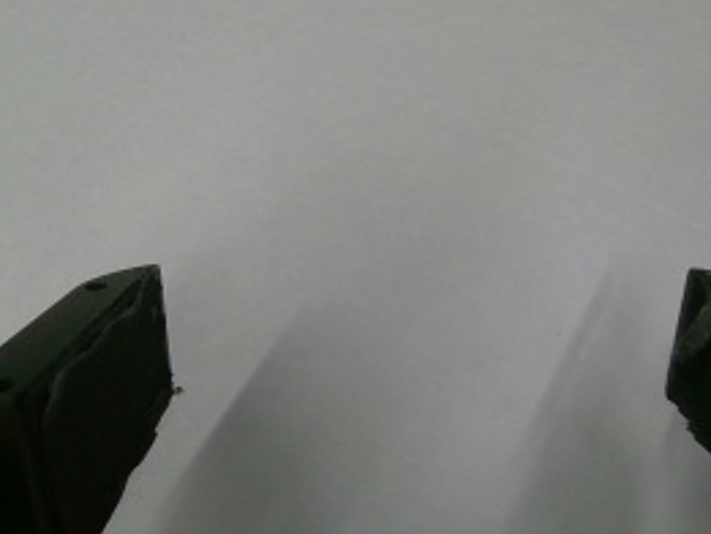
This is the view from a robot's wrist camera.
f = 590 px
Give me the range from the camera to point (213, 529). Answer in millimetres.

109 millimetres

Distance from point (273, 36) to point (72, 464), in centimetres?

13.3 centimetres

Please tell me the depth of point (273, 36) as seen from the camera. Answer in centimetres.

16.7 centimetres

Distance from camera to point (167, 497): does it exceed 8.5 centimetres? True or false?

True

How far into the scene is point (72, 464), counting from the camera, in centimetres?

6.7 centimetres

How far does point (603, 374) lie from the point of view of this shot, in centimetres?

12.0 centimetres

